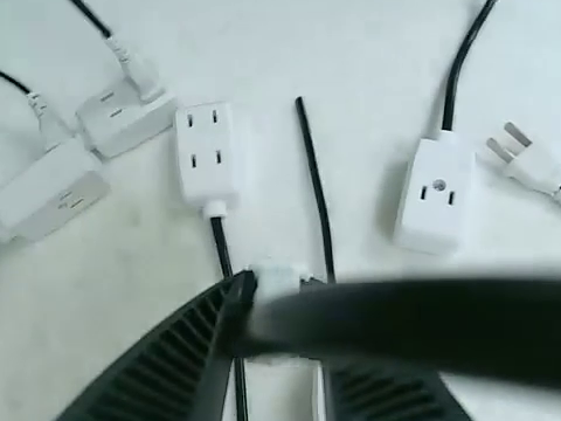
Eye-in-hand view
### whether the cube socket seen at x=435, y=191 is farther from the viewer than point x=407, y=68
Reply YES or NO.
NO

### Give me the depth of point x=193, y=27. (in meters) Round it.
Its depth is about 0.31 m.

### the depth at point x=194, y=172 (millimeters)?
246 mm, roughly.

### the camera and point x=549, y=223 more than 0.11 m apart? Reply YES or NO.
YES

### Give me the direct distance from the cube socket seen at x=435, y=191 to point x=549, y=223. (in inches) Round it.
About 2 in.

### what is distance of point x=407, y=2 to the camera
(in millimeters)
That's 294 mm.

